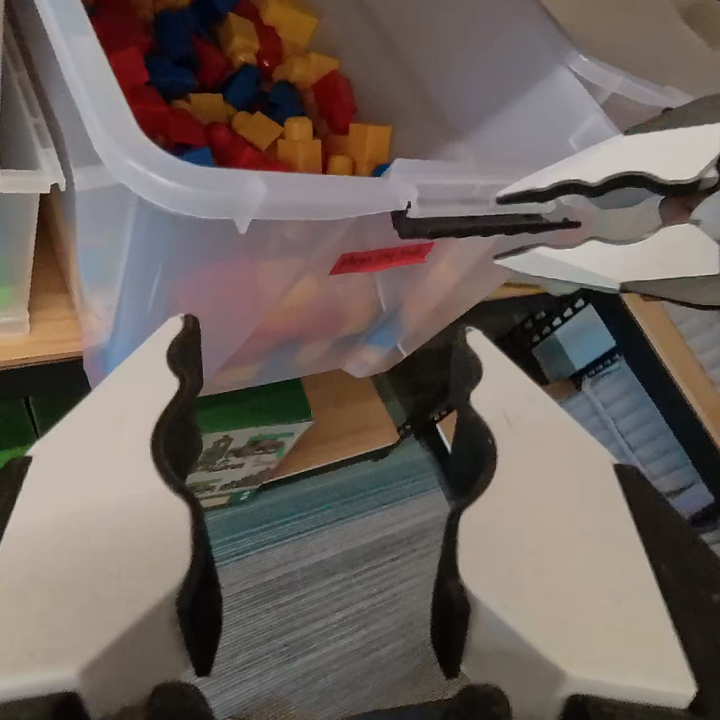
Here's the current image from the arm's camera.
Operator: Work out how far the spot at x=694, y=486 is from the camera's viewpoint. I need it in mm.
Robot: 1095 millimetres
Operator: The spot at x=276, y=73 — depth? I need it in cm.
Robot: 67.4 centimetres
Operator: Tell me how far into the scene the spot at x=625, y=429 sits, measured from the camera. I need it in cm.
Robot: 118.2 centimetres
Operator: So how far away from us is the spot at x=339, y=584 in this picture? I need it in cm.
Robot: 125.4 centimetres
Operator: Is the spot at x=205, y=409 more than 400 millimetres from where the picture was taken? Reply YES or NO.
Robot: YES
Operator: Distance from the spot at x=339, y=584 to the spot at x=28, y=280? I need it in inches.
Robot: 39.0 inches
